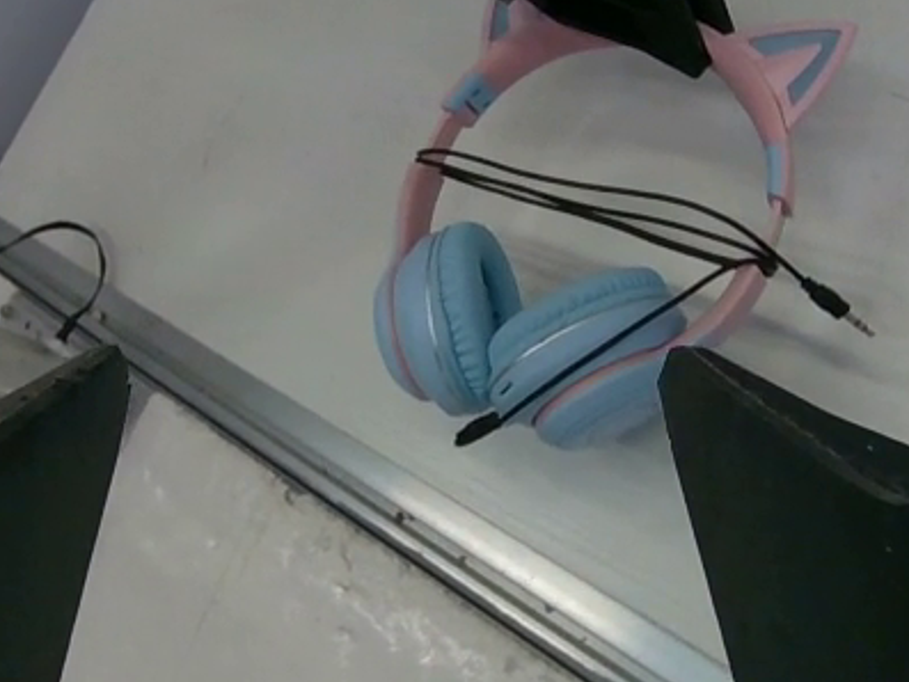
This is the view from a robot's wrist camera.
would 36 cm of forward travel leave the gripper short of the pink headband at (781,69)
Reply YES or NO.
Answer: NO.
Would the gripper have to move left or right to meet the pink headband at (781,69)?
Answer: Right.
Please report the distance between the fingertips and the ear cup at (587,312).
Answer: Roughly 22 cm.
